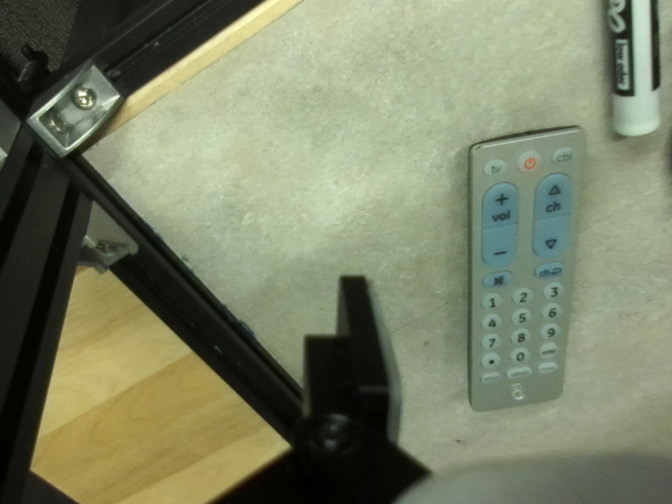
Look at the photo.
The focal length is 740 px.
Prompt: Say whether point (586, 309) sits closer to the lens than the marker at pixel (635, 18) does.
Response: Nope

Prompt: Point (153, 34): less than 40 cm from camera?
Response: Yep

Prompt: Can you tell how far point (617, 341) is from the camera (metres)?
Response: 0.416 m

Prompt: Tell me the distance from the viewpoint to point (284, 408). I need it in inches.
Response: 14.9 in

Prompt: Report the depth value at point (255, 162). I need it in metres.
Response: 0.315 m

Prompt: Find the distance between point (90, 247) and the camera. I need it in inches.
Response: 11.6 in

